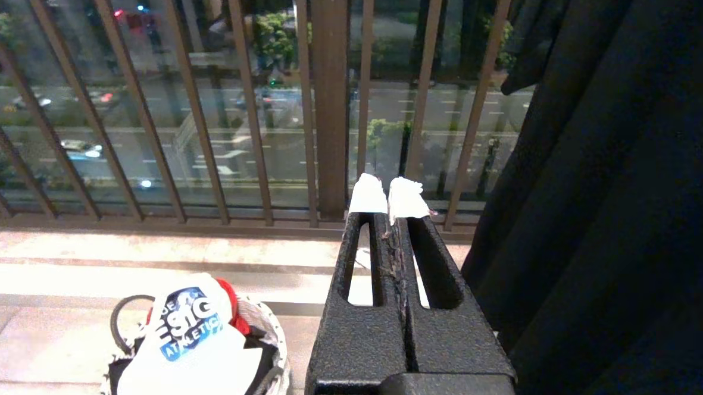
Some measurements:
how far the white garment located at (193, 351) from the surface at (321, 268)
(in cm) 42.8 centimeters.
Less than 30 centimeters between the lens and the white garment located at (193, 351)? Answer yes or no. No.
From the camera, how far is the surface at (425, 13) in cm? 77.7 centimeters.
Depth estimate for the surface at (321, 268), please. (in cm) 109.7 centimeters.
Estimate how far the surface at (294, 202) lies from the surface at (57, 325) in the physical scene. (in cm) 86.8 centimeters.
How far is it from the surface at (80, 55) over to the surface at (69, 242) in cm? 57.6 centimeters.
